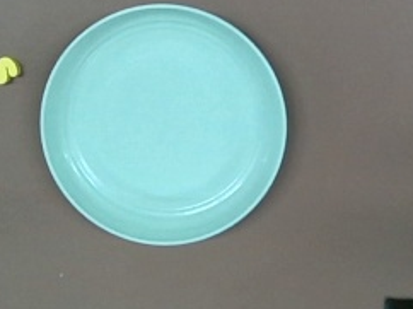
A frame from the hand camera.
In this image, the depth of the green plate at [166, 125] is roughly 55 cm.
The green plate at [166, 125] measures 20 cm across.
